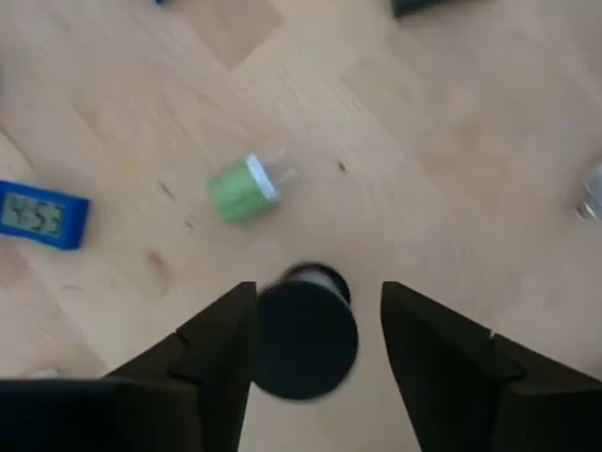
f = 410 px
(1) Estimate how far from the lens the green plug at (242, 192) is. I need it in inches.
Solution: around 8.8 in
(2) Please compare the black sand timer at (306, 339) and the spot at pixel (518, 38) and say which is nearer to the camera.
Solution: the black sand timer at (306, 339)
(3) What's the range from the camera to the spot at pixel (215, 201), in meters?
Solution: around 0.231 m
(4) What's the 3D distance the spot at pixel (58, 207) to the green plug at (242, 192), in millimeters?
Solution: around 123 mm
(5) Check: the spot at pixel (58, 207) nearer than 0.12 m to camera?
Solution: no
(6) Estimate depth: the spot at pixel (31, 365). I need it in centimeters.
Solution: around 26.6 cm
